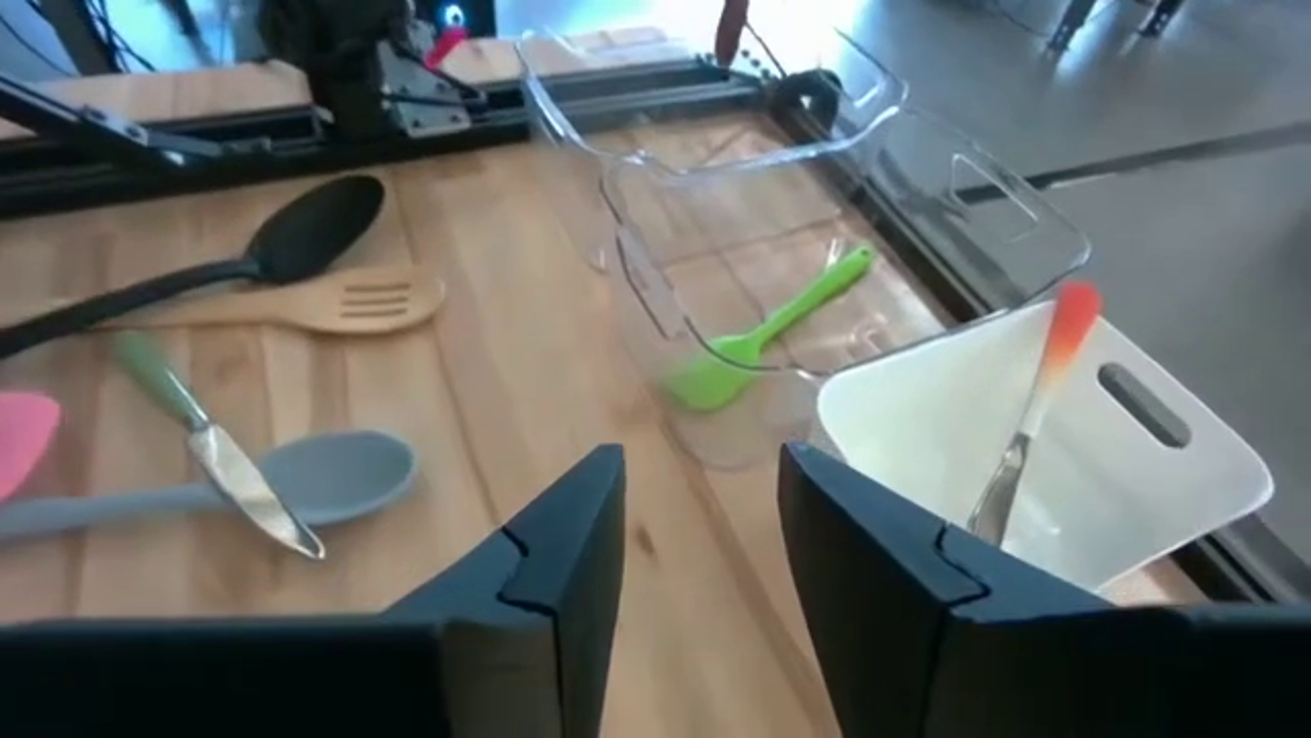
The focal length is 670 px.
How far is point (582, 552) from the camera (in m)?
0.069
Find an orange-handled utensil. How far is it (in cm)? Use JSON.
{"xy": [1076, 298], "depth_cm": 36.9}
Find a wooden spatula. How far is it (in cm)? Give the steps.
Pixel: (371, 298)
Edges: (123, 316), (444, 295)
Size in pixels = √((444 - 123)² + (316 - 295)²) = 322 px
Physical size ≈ 19.4 cm
Distance = focal length × physical size / size in pixels = 670 × 19.4 / 322 = 40.4 cm
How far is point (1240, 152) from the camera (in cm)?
246.3
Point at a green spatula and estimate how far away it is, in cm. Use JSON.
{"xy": [707, 382], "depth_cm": 42.0}
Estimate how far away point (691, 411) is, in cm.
40.7
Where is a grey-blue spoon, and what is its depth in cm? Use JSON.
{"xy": [339, 474], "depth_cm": 34.0}
